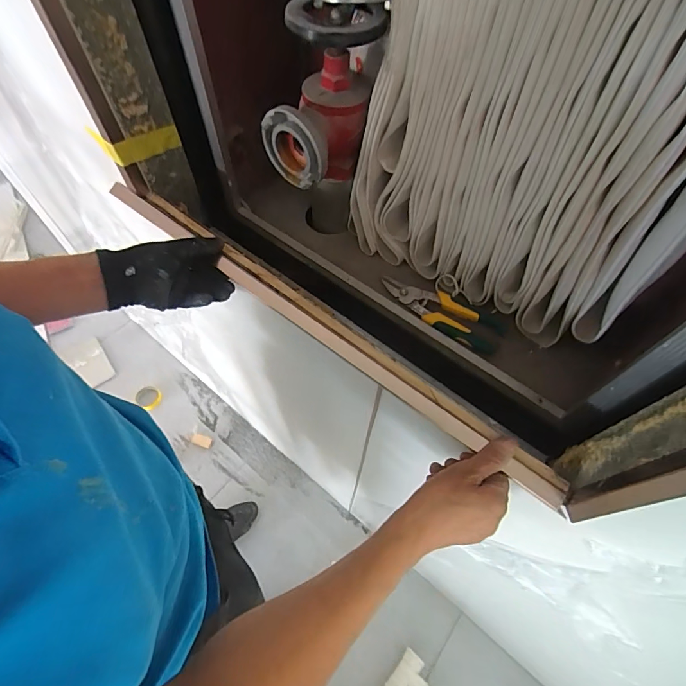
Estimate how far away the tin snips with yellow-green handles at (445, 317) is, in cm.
61.1
